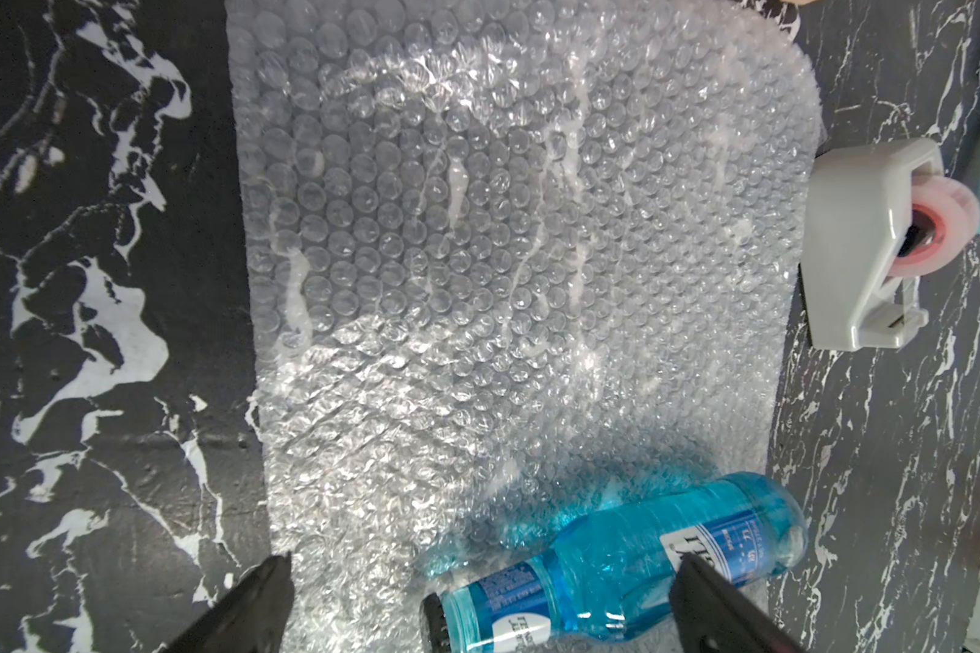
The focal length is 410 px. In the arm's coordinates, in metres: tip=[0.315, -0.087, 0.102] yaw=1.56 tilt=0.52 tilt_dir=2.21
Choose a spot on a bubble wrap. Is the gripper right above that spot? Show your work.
Bubble wrap: at (525, 168)
Spot straight below the gripper: (397, 440)
Offset right in the image ~ 0.060 m
Offset up in the image ~ 0.109 m
Image right, in the arm's axes = (cos(yaw), sin(yaw)) = (cos(1.56), sin(1.56)) = (0.011, 1.000)
Image up, in the arm's axes = (-sin(yaw), cos(yaw)) = (-1.000, 0.011)
Move = offset right * image right + offset up * image up = 0.060 * (0.011, 1.000) + 0.109 * (-1.000, 0.011) = (-0.108, 0.061) m
Goal = tip + move = (0.315, -0.087) + (-0.108, 0.061) = (0.207, -0.026) m
Distance to move = sqrt((-0.108)**2 + 0.061**2) = 0.124 m
Lined up (within 0.02 m)? 0.124 >= 0.02, so no
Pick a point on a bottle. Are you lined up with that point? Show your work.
Bottle: at (594, 587)
Spot straight below the gripper: (397, 440)
Offset right in the image ~ 0.077 m
Offset up in the image ~ -0.063 m
Image right, in the arm's axes = (cos(yaw), sin(yaw)) = (cos(1.56), sin(1.56)) = (0.011, 1.000)
Image up, in the arm's axes = (-sin(yaw), cos(yaw)) = (-1.000, 0.011)
Move = offset right * image right + offset up * image up = 0.077 * (0.011, 1.000) + (-0.063) * (-1.000, 0.011) = (0.064, 0.076) m
Goal = tip + move = (0.315, -0.087) + (0.064, 0.076) = (0.379, -0.011) m
Distance to move = sqrt(0.064**2 + 0.076**2) = 0.099 m
Lined up (within 0.02 m)? 0.099 >= 0.02, so no
